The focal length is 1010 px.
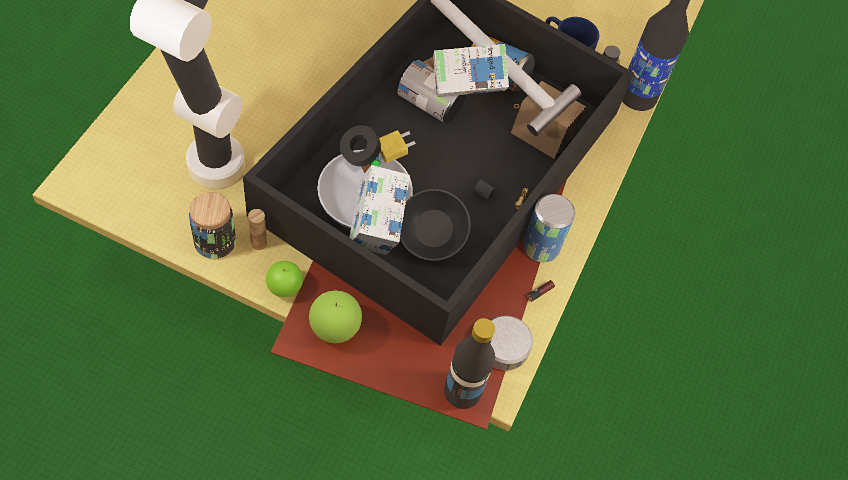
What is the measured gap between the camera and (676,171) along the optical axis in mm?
2703

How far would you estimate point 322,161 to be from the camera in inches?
70.05

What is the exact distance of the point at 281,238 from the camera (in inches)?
66.60

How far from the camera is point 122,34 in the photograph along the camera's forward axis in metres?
2.756

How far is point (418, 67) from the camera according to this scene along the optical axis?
1.814m

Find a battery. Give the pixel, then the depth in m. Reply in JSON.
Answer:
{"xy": [540, 291], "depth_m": 1.677}

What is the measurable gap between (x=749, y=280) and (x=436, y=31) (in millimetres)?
1119

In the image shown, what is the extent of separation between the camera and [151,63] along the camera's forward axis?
1.859 m

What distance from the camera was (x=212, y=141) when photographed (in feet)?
5.411

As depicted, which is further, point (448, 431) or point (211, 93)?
point (448, 431)

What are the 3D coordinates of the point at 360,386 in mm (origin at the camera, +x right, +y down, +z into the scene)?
(-146, 336, 2305)

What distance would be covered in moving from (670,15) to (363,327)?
748mm

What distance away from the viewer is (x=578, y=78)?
1.875m

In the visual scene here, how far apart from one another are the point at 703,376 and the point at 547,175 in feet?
3.183

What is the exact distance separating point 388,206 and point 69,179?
563mm

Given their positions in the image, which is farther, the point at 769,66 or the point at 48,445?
the point at 769,66

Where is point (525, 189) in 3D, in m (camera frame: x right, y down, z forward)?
(0.179, -0.089, 1.776)

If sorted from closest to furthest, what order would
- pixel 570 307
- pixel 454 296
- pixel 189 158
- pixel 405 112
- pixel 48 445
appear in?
pixel 454 296
pixel 189 158
pixel 405 112
pixel 48 445
pixel 570 307
